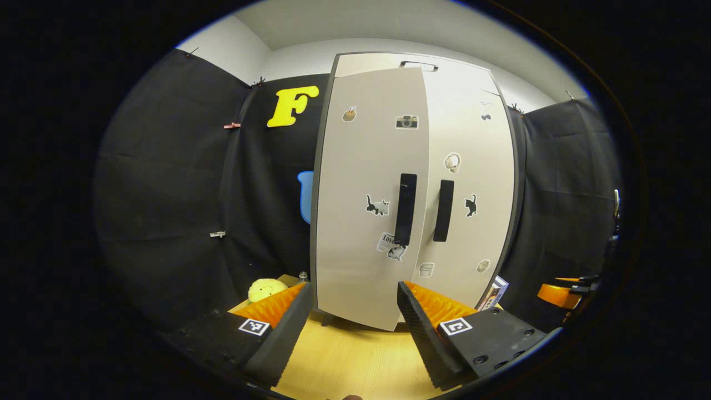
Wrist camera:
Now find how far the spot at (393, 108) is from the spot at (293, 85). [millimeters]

911mm

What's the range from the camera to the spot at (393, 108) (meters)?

0.298m

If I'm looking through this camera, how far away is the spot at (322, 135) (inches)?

14.8in

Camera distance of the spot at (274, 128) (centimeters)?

83.4cm

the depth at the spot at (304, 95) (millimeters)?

801mm

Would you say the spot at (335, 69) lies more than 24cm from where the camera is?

Yes

